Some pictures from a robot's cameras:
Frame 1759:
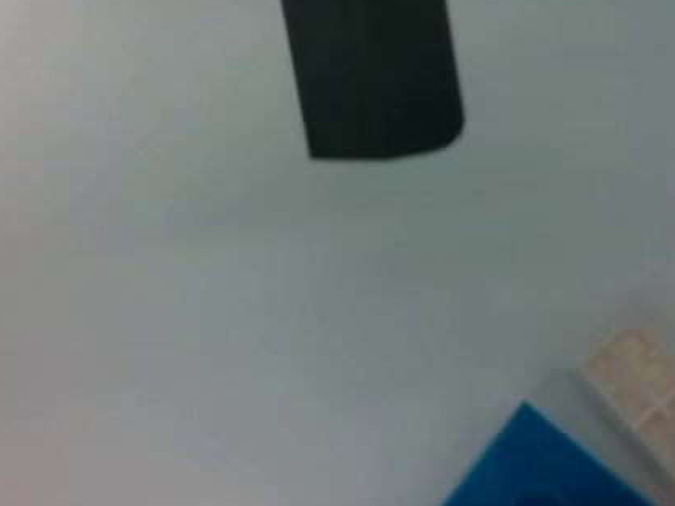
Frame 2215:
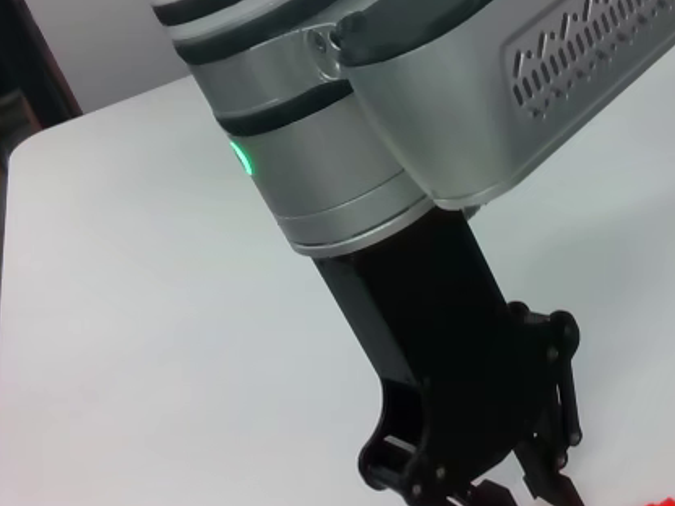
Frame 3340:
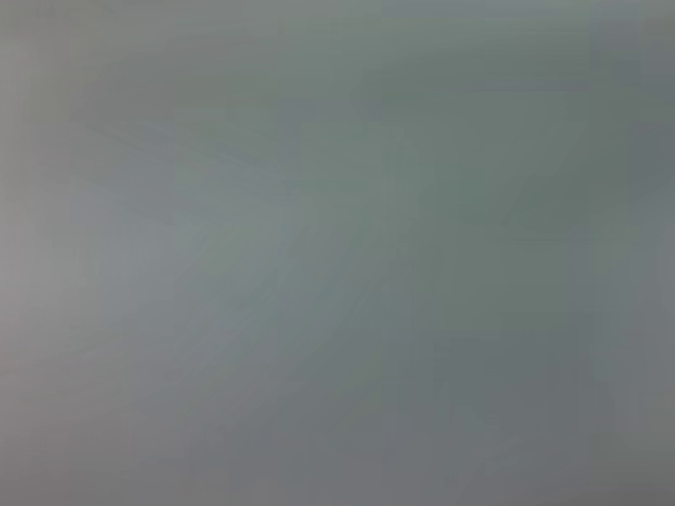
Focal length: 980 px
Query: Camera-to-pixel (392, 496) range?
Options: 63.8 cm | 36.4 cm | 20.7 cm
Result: 20.7 cm
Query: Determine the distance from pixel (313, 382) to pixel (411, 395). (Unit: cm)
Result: 2.2 cm
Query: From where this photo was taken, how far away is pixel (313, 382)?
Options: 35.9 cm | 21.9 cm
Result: 21.9 cm
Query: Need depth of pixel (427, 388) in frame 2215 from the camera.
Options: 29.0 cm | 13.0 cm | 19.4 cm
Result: 29.0 cm
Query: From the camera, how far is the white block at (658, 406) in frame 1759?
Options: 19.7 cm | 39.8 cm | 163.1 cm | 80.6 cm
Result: 19.7 cm
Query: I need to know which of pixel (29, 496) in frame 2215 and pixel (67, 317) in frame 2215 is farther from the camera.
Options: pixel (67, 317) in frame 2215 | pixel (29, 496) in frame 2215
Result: pixel (67, 317) in frame 2215
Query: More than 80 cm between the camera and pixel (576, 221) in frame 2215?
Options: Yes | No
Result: No
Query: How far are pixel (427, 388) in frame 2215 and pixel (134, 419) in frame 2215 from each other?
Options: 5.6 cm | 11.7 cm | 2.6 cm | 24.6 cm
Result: 24.6 cm
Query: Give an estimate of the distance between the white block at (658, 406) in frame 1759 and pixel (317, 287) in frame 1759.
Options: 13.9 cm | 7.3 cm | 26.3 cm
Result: 7.3 cm
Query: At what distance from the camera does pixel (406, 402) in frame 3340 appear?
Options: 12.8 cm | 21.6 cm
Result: 21.6 cm
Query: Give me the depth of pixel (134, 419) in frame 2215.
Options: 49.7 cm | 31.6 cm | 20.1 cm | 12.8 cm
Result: 49.7 cm
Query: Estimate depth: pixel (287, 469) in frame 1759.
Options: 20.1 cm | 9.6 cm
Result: 20.1 cm
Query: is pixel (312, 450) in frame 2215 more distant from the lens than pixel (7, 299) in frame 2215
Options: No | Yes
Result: No
